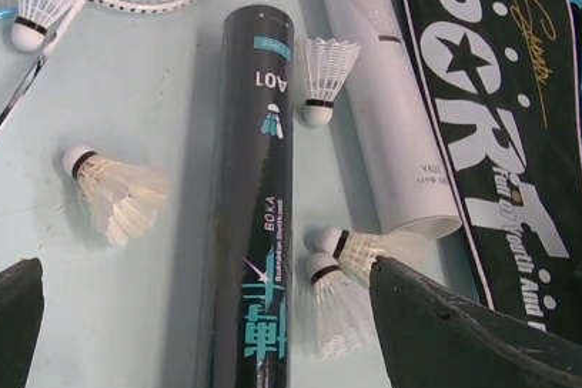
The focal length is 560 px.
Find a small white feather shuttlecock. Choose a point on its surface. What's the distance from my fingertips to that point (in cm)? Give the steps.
Where the fingertips would meet: at (206, 274), depth ≈ 14.9 cm
Small white feather shuttlecock: at (343, 311), depth ≈ 44.4 cm
Ahead = object depth − fingertip depth = 44.4 − 14.9 = 29.5 cm
Right of the fingertips ≈ 10.5 cm
Down from the fingertips ≈ 6.5 cm
Distance = √(ahead² + right² + down²) = √(29.5² + 10.5² + 6.5²) = 32.0 cm
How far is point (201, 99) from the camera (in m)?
0.507
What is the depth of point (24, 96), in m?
0.452
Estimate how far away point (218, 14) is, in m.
0.556
